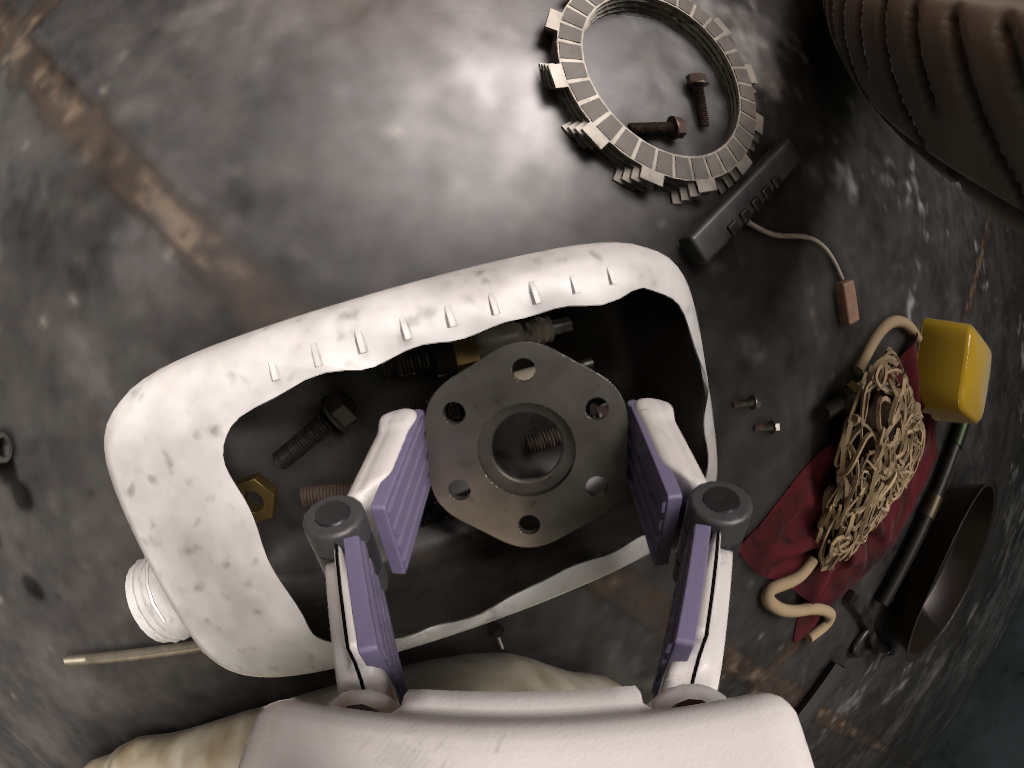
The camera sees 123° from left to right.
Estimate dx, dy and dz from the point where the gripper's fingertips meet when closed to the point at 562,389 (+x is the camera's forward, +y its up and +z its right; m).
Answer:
(-0.002, 0.020, 0.010)

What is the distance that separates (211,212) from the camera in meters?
0.147

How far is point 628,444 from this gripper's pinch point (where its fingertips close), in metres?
0.031

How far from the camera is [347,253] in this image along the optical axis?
164mm

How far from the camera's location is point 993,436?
1.204 ft

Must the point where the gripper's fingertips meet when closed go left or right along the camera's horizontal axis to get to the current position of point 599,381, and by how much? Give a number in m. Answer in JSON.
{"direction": "right", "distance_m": 0.020}

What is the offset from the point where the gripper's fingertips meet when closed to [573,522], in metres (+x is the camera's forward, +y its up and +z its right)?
(0.004, -0.020, 0.014)

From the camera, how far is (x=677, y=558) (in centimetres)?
10.3

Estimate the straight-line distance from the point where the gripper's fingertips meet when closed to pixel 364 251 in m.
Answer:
0.097

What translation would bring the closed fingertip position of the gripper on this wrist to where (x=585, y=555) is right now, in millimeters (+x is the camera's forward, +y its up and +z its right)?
(25, -39, 22)

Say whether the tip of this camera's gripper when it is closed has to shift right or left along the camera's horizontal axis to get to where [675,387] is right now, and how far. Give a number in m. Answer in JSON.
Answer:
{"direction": "right", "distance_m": 0.055}

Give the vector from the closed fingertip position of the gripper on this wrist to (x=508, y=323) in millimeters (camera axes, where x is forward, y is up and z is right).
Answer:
(40, 44, -6)

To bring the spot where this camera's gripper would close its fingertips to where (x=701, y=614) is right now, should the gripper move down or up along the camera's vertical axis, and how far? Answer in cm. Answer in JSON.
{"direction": "down", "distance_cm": 1.8}

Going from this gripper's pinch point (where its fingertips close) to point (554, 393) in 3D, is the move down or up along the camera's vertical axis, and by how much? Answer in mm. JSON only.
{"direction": "up", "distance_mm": 19}

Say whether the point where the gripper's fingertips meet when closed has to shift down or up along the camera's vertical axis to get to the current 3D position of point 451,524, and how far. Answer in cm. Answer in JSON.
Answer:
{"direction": "down", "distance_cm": 3.5}

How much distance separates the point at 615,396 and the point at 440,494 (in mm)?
59

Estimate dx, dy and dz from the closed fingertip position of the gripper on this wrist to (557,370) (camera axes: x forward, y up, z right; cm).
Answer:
(-0.3, 2.6, 0.8)

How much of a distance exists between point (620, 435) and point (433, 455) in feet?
0.179

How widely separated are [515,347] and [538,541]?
0.059m

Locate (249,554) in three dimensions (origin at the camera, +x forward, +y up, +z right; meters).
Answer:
(0.108, -0.045, -0.070)
